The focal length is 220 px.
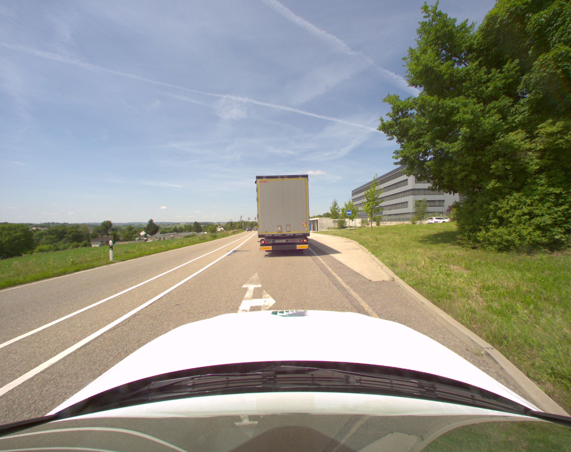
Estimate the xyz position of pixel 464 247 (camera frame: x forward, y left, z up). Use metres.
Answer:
(9.12, -7.43, -0.88)

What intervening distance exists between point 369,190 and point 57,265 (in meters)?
26.9

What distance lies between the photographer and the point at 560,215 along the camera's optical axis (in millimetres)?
7087

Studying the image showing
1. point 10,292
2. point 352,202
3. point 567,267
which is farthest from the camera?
point 352,202

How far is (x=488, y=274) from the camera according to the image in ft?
17.5

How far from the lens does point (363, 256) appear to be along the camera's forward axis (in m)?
10.4

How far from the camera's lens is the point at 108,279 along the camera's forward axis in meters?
7.13

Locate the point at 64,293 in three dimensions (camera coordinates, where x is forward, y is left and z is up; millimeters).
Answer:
(5651, 5647, -1707)

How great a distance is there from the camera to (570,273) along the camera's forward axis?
177 inches

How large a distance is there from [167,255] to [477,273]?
14591 millimetres

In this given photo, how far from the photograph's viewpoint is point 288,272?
7235 millimetres

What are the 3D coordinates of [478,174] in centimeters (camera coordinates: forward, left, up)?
(852, -747, 195)

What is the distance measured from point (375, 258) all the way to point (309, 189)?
425cm

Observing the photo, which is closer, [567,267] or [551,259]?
[567,267]

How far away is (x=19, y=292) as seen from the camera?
6123 millimetres

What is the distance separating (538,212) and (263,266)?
9.33 meters

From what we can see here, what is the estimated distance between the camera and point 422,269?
630cm

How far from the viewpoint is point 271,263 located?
904cm

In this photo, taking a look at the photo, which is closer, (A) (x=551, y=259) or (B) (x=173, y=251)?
(A) (x=551, y=259)

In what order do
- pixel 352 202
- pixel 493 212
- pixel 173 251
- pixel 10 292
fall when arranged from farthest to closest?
pixel 352 202
pixel 173 251
pixel 493 212
pixel 10 292

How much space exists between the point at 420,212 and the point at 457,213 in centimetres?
3447

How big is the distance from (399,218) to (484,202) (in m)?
78.2

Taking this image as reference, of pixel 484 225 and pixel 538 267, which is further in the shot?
pixel 484 225
